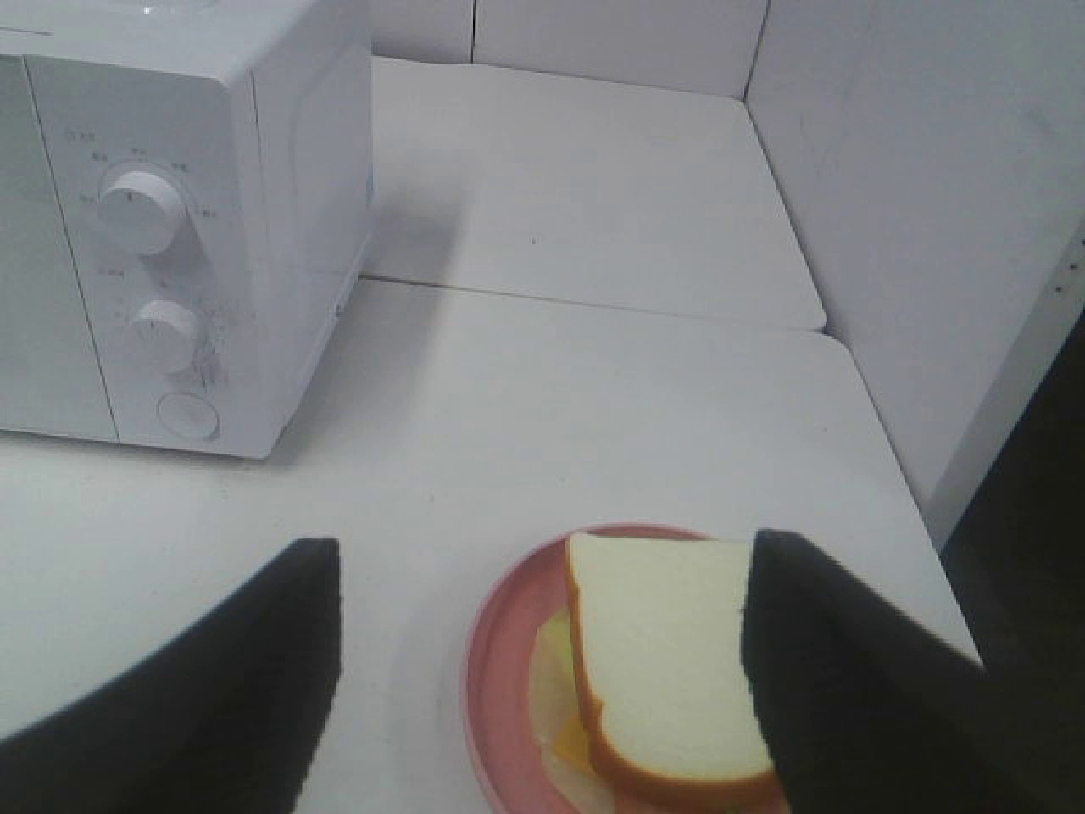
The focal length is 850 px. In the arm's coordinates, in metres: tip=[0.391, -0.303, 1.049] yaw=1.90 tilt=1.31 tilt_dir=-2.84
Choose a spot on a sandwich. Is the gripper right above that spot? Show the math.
Sandwich: pixel (665, 670)
Where the gripper would land: below the image
Error right in the image ≈ 0.088 m
Error up in the image ≈ 0.153 m
Image right, in the arm's axes = (cos(yaw), sin(yaw)) = (cos(1.90), sin(1.90)) = (-0.323, 0.946)
Image up, in the arm's axes = (-sin(yaw), cos(yaw)) = (-0.946, -0.323)
Move = error right × image right + error up × image up = 0.088 × (-0.323, 0.946) + 0.153 × (-0.946, -0.323) = (-0.173, 0.034) m
Goal = tip + move = (0.391, -0.303) + (-0.173, 0.034) = (0.218, -0.269) m
Length of the move = √((-0.173)² + 0.034²) = 0.176 m
Lined up (within 0.02 m)? 0.176 ≥ 0.02, so no
